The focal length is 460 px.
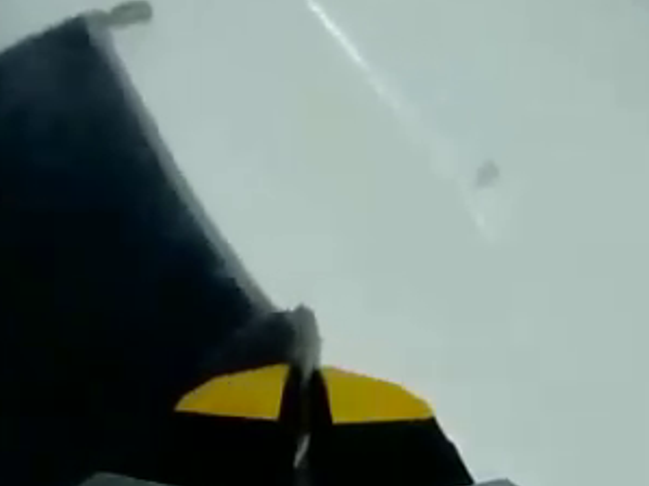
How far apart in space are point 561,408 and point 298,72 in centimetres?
30.0

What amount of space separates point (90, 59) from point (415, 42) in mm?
229

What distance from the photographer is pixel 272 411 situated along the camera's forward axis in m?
0.093

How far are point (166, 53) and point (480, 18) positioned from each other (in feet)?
0.860

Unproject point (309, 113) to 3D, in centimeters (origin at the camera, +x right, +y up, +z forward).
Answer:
(-0.9, 7.9, 27.5)

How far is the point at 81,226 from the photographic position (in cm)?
21.2

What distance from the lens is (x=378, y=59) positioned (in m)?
0.301

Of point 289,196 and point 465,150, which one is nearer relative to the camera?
point 289,196

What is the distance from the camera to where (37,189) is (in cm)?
20.8

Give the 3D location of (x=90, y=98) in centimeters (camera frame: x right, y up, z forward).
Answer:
(-13.3, 7.8, 22.7)

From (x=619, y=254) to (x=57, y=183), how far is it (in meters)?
0.412

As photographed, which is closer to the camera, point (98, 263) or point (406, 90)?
point (98, 263)

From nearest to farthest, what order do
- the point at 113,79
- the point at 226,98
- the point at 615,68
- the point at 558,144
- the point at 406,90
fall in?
1. the point at 113,79
2. the point at 226,98
3. the point at 406,90
4. the point at 558,144
5. the point at 615,68

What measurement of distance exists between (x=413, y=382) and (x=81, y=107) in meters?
0.247

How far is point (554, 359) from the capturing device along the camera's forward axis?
0.965 feet

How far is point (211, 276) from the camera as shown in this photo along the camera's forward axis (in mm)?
228

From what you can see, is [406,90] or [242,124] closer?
[242,124]

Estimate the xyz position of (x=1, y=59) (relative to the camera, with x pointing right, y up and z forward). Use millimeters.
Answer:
(-199, 104, 214)

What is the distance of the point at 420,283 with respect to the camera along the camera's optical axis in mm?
274

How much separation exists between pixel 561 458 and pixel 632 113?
338 millimetres

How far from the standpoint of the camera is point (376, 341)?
25.9 centimetres

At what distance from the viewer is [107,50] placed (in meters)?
0.237

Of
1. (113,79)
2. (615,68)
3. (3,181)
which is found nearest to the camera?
(3,181)
